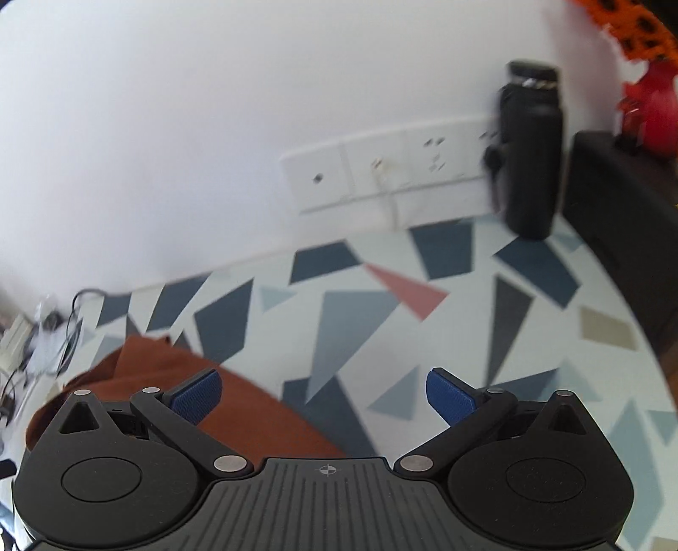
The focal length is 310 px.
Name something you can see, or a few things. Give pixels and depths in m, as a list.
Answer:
- sweater [237,407]: 0.319 m
- wall outlets [381,174]: 0.415 m
- black bottle [529,153]: 0.296 m

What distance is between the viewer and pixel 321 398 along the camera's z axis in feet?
1.035

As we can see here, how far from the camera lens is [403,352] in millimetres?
326

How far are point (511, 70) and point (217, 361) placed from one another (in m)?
0.512

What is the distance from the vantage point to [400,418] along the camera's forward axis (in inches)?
10.89

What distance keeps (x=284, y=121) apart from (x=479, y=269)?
31.8cm

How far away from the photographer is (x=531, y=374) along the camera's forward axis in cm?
26.0

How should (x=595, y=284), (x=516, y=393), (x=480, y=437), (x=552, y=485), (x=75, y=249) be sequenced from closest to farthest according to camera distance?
(x=552, y=485) < (x=480, y=437) < (x=516, y=393) < (x=595, y=284) < (x=75, y=249)

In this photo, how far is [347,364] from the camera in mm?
336

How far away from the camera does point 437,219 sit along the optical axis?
459 millimetres

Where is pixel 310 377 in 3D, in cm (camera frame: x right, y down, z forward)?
(-1.4, 9.1, 33.7)

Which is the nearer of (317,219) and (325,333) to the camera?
(325,333)

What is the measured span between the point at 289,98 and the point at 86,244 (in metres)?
0.481

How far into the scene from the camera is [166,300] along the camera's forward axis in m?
0.515

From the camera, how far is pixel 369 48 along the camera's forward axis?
0.298m

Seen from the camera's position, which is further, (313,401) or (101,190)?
(101,190)

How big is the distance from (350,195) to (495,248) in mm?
220

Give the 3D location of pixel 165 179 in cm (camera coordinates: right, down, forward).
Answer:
(-24.2, -17.6, 41.9)
